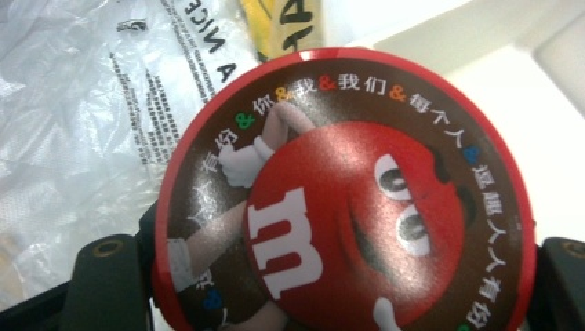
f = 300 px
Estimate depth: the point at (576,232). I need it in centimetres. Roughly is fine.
About 19cm.
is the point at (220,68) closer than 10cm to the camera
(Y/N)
N
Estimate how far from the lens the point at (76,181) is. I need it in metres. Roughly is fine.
About 0.15m from the camera.
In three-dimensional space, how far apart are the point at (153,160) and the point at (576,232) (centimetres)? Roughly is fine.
Roughly 28cm.
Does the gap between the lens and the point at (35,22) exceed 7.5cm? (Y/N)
Y
